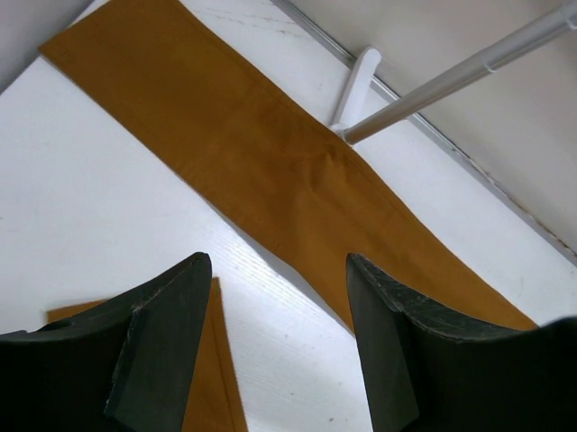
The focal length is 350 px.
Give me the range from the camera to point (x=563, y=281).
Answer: ~74.4 centimetres
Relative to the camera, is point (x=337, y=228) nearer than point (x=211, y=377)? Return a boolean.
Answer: false
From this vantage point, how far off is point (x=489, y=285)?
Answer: ~64.0 centimetres
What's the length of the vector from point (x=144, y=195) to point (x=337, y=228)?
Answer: ~26.0 centimetres
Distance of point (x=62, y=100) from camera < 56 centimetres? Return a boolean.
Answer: true
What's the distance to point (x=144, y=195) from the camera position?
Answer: ~41.3 centimetres
